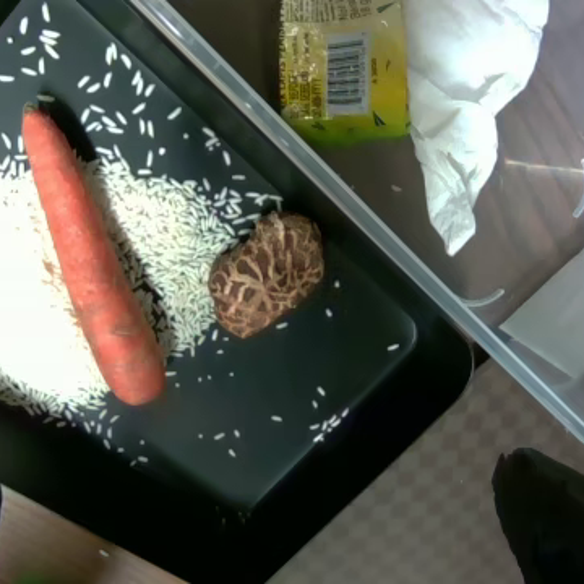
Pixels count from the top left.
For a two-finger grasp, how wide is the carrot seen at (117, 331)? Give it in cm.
2.3cm
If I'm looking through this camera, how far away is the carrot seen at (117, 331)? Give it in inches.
9.0in
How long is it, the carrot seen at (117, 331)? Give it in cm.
13.2cm
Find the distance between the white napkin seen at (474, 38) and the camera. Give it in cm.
21.8cm
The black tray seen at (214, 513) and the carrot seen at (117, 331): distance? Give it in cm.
14.4cm
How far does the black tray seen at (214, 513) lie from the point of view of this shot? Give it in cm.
30.9cm
